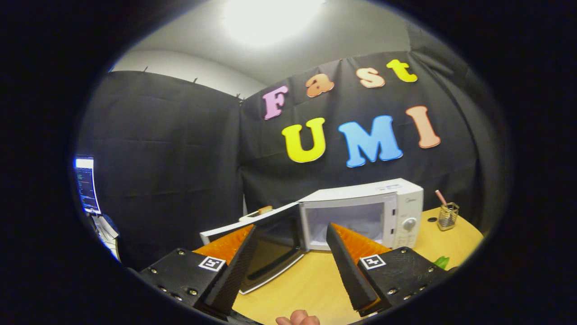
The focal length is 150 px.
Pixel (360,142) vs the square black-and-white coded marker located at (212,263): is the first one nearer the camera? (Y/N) N.
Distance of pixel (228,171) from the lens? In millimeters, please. Approximately 1114 millimeters.
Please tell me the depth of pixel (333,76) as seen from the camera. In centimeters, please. Approximately 86.7 centimeters.
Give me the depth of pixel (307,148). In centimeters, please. Approximately 97.0 centimeters.
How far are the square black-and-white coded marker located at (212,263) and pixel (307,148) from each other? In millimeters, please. Approximately 946 millimeters.
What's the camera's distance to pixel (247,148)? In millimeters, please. Approximately 1206 millimeters.
